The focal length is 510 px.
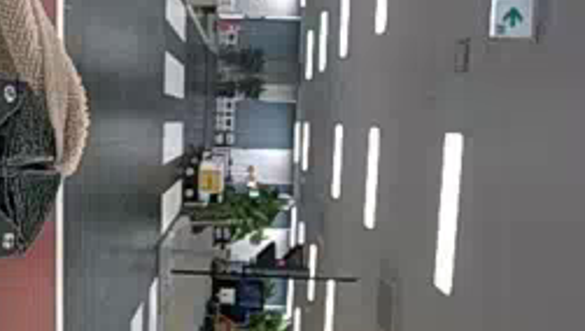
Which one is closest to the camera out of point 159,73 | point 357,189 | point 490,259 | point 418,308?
point 490,259

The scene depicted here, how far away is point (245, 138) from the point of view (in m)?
11.999

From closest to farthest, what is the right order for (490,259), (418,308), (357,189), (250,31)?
(490,259), (418,308), (357,189), (250,31)

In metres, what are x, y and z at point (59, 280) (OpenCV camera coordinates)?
(-1.426, 0.708, 2.942)

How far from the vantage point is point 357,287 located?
23.558ft

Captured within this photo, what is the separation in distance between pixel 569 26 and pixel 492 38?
2.725 ft

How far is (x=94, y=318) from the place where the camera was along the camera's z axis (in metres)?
3.653

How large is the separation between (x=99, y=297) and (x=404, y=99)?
3.582m

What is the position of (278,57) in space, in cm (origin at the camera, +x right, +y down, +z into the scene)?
(-36.2, -253.3, 1187.6)

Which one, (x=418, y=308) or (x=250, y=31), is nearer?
(x=418, y=308)

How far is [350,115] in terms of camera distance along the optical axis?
8.161 meters

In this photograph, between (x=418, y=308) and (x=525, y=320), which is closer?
(x=525, y=320)

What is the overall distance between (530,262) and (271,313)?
11151mm

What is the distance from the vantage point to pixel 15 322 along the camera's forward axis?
94.62 inches

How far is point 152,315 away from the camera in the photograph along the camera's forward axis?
5915mm

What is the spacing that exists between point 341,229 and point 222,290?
19.837 ft

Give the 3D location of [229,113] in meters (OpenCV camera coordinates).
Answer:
(-1.520, -1.243, 11.921)

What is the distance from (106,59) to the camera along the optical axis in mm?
3777

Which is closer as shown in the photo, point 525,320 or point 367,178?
point 525,320

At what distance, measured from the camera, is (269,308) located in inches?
534.61

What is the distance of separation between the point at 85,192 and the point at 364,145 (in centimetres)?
449.0

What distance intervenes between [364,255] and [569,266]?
432.3cm

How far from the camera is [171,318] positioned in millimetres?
7103
